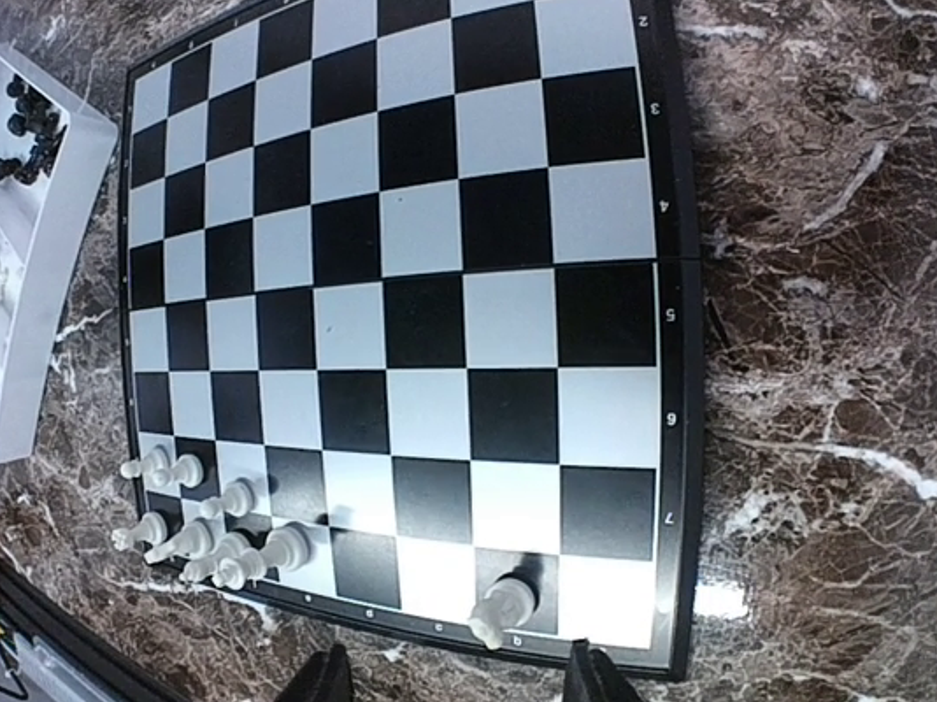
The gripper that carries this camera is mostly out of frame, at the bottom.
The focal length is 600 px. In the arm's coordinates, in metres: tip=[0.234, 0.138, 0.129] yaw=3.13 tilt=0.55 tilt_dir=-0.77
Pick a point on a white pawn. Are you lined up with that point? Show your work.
White pawn: pixel (509, 601)
Going straight down, the gripper lands at: (591, 510)
Error right in the image ≈ -0.024 m
Error up in the image ≈ -0.031 m
Image right, in the arm's axes = (cos(yaw), sin(yaw)) = (cos(3.13), sin(3.13)) = (-1.000, 0.012)
Image up, in the arm's axes = (-sin(yaw), cos(yaw)) = (-0.012, -1.000)
Move = error right · image right + error up · image up = -0.024 · (-1.000, 0.012) + (-0.031) · (-0.012, -1.000) = (0.024, 0.031) m
Target = tip + move = (0.234, 0.138) + (0.024, 0.031) = (0.258, 0.169) m
Distance to move = √(0.024² + 0.031²) = 0.039 m
Lined up (within 0.02 m)? 0.039 ≥ 0.02, so no
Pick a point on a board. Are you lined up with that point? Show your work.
Board: pixel (411, 311)
Going straight down, the gripper lands at: (591, 510)
Error right in the image ≈ -0.065 m
Error up in the image ≈ 0.064 m
Image right, in the arm's axes = (cos(yaw), sin(yaw)) = (cos(3.13), sin(3.13)) = (-1.000, 0.012)
Image up, in the arm's axes = (-sin(yaw), cos(yaw)) = (-0.012, -1.000)
Move = error right · image right + error up · image up = -0.065 · (-1.000, 0.012) + 0.064 · (-0.012, -1.000) = (0.064, -0.065) m
Target = tip + move = (0.234, 0.138) + (0.064, -0.065) = (0.298, 0.073) m
Distance to move = √(0.064² + (-0.065)²) = 0.091 m
Lined up (within 0.02 m)? 0.091 ≥ 0.02, so no
